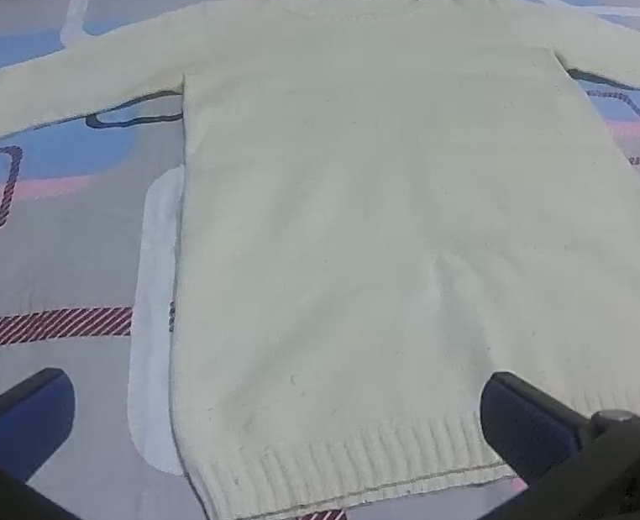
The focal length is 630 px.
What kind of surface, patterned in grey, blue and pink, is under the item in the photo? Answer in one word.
Fabric
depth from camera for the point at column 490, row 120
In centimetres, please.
49.6
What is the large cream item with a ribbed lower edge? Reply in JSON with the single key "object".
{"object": "sweater"}
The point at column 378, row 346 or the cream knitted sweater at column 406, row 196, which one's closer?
point at column 378, row 346
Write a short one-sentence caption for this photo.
A cream knitted sweater lies spread out on a patterned sheet in front of a gripper.
